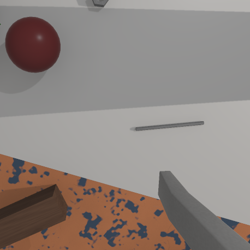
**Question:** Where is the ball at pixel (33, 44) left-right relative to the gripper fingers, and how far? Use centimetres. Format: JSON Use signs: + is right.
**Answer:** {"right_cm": -3.1}

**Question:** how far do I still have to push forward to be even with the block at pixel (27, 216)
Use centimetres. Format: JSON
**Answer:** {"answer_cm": 8.1}

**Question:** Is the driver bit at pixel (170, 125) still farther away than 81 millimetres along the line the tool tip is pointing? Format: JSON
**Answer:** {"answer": true}

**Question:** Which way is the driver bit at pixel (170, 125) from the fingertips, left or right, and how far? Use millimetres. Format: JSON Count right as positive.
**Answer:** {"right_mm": 76}

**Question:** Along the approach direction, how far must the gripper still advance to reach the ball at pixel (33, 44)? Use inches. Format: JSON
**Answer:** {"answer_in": 3.2}

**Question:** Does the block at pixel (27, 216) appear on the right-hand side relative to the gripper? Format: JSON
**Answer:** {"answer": false}

